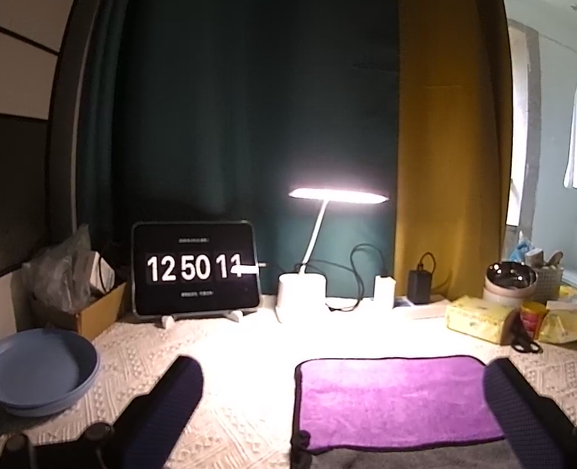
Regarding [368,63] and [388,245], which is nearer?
[368,63]

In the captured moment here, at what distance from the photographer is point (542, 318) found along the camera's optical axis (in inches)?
19.47

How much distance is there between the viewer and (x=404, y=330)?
596 mm

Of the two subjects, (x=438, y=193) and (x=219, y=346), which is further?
(x=438, y=193)

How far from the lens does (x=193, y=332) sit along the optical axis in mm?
561

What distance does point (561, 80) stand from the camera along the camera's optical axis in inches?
67.59

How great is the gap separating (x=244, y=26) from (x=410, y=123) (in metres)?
0.404

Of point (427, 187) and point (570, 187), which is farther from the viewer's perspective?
point (570, 187)

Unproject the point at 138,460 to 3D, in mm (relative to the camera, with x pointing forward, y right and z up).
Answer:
(65, -40, -54)

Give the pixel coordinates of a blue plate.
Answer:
[39, 372]

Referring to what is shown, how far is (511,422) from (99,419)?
1.344 feet

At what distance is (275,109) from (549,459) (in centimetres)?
67.5

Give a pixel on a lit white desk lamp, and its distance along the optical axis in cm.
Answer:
[337, 195], 52.9 cm

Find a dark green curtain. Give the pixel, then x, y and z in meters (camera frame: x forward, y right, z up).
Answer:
[243, 90], at (0.646, -0.098, 0.293)

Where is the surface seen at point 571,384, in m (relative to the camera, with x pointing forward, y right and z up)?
(0.344, 0.427, -0.223)

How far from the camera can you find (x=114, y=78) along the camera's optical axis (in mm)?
602

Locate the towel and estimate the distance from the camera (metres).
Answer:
(393, 400), 0.377 metres

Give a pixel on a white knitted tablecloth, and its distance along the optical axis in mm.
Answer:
[232, 439], 313 mm

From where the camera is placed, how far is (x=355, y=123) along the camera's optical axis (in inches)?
25.20

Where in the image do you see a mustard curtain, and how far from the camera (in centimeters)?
(442, 129), 63.5 centimeters

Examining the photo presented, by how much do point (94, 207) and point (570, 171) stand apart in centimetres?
236.4

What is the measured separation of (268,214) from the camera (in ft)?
2.323

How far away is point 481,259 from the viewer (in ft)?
2.216
